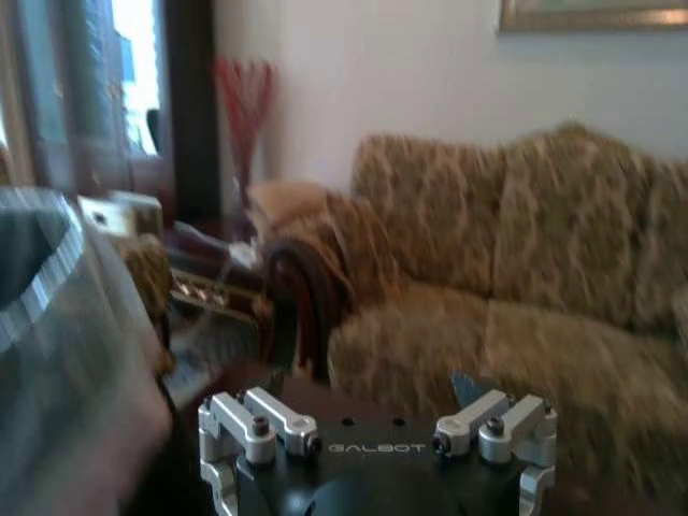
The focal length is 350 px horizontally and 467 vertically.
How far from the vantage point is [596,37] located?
1573 mm

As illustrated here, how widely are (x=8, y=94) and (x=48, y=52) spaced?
41.9 cm

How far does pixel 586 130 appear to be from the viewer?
1583 millimetres

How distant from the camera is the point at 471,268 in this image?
1586mm

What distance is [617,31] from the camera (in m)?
1.542

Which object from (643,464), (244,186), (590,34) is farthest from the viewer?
(244,186)

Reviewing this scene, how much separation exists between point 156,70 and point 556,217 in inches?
85.85

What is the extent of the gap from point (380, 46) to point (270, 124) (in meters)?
0.788

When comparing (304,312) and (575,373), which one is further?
(304,312)

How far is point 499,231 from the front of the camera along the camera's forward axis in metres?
1.554

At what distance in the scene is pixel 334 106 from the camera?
2.076 metres

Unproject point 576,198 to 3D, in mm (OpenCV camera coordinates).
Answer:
(940, -198, 1432)

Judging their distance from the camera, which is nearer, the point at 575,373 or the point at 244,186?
the point at 575,373

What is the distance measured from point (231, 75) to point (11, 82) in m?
1.833

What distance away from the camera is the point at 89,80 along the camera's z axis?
234.1 centimetres

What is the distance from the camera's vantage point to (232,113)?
2113 millimetres

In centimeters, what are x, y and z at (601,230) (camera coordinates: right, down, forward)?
(102.1, -9.6, 140.2)

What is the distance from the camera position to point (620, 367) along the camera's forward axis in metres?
1.080

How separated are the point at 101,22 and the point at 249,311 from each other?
1.802m

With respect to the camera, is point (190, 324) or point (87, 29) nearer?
point (190, 324)

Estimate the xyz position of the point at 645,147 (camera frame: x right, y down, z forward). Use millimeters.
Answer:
(1327, -383, 1552)

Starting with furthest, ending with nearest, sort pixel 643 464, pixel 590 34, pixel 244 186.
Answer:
1. pixel 244 186
2. pixel 590 34
3. pixel 643 464

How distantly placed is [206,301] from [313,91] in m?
1.128
